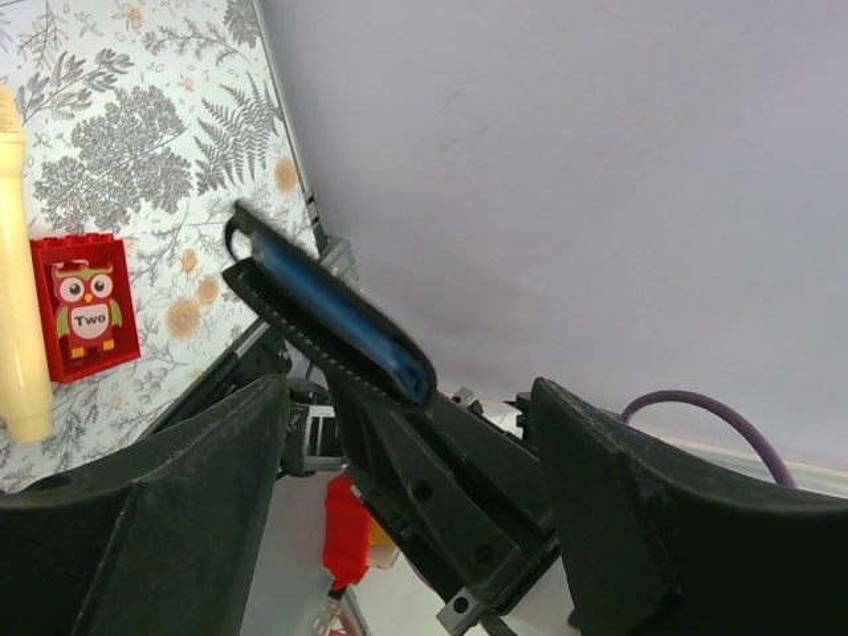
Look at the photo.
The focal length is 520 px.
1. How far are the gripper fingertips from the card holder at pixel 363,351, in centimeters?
1.6
